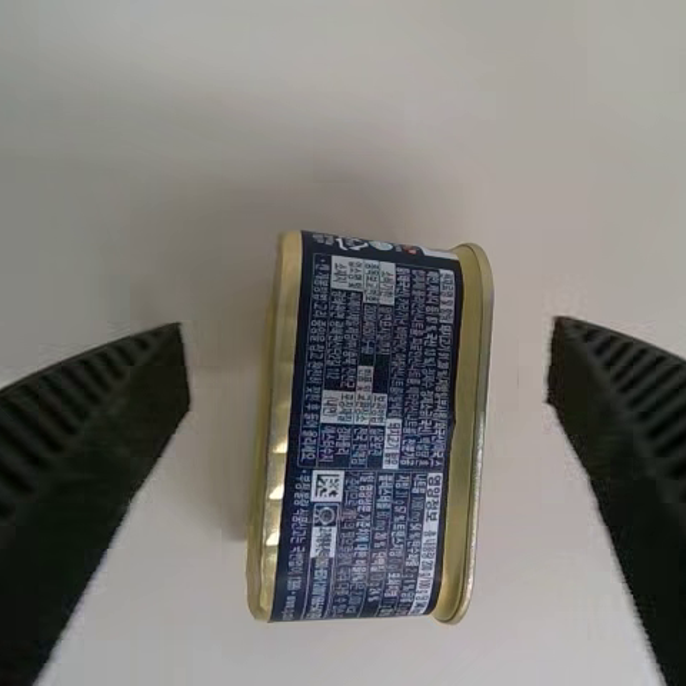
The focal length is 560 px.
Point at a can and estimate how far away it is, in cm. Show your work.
Position in the image: (369, 429)
Endpoints: (354, 618), (384, 243)
Apparent span = √((384 − 354)² + (618 − 243)²) = 376 px
True span ≈ 8.8 cm
Depth = focal length × true span / apparent span = 560 × 8.8 / 376 = 13.1 cm
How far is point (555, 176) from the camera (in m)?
0.209
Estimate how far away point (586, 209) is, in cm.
21.5
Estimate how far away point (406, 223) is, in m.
0.188
